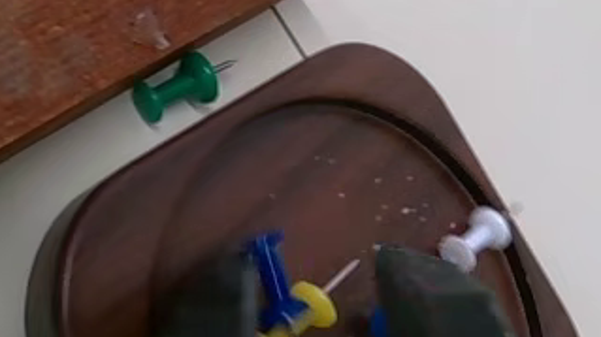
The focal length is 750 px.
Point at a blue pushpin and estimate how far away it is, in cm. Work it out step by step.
Location: (281, 307)
Edges: (268, 234), (285, 323)
Size in the image = sqrt((285 - 268)^2 + (323 - 234)^2) = 91 px
Actual size: about 1.3 cm
Distance from the camera = focal length * actual size / size in the image = 750 * 1.3 / 91 = 10.7 cm
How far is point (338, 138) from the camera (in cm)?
13.0
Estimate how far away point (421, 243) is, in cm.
14.1
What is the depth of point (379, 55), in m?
0.14
